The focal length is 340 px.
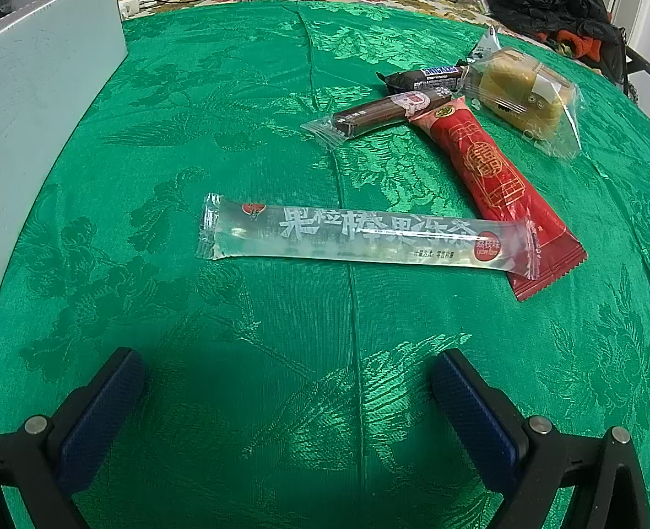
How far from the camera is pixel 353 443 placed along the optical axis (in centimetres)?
10.2

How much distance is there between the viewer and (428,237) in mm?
136

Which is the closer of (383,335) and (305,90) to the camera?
(383,335)

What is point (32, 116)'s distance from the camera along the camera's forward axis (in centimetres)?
13.7

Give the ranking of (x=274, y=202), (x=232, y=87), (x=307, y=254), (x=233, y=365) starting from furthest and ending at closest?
(x=232, y=87), (x=274, y=202), (x=307, y=254), (x=233, y=365)

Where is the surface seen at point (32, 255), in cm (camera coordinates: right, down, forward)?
(-14.8, -0.3, 12.5)

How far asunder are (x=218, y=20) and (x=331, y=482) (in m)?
0.465

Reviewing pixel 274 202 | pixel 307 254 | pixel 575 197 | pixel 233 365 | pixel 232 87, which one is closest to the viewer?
pixel 233 365

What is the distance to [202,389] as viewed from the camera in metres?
0.107

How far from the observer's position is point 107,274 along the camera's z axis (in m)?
0.126

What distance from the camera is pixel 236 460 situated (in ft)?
0.310

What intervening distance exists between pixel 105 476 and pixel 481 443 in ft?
0.391

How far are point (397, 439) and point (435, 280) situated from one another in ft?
0.222

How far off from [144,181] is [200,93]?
10.0cm

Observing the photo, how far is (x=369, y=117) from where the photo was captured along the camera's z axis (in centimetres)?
18.6

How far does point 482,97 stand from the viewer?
226mm

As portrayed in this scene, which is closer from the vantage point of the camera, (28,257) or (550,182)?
(28,257)

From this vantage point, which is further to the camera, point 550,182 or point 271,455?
point 550,182

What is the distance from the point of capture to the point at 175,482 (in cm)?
8.7

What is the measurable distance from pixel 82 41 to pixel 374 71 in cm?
25.3

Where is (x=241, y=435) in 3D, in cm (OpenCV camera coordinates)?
(-2.6, 5.7, 10.0)

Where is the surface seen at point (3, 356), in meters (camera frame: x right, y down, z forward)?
(-0.139, 0.043, 0.094)

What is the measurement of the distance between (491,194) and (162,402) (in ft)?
0.569
